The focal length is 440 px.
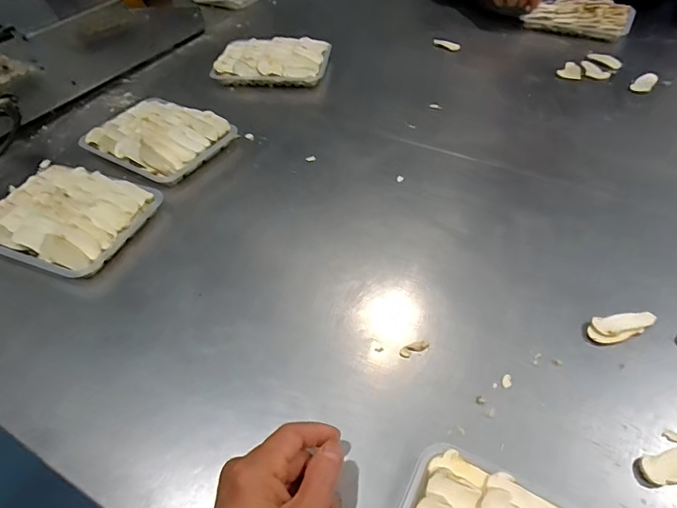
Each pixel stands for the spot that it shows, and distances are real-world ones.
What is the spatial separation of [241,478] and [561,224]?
40.7cm

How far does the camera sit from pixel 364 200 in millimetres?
524

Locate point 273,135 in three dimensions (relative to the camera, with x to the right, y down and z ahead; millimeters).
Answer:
(-89, -165, 611)

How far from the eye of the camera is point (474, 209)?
50.1 cm

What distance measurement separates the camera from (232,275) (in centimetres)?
45.3

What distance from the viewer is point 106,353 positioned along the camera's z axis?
0.39 meters

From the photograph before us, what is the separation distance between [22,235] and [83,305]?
12.0 centimetres

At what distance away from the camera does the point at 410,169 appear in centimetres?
54.4

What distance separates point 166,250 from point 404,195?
0.908 feet

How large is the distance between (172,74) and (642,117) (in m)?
0.77

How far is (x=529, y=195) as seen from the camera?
49.1 centimetres

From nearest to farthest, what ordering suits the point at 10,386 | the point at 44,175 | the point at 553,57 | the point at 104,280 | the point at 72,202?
the point at 10,386 < the point at 104,280 < the point at 72,202 < the point at 44,175 < the point at 553,57

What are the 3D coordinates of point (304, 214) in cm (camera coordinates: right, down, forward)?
(-3.9, -4.6, 50.4)

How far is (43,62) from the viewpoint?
0.67 metres

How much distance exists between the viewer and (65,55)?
694 millimetres

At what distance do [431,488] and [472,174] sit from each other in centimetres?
35.7

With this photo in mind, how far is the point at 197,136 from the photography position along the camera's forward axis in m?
0.58

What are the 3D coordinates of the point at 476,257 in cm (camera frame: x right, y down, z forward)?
(15.4, 0.4, 48.2)

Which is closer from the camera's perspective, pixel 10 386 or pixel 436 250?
pixel 10 386

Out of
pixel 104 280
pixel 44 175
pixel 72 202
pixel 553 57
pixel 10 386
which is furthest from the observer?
pixel 553 57

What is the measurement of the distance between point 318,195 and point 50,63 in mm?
488

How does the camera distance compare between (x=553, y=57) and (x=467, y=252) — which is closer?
(x=467, y=252)

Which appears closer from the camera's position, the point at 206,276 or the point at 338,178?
the point at 206,276
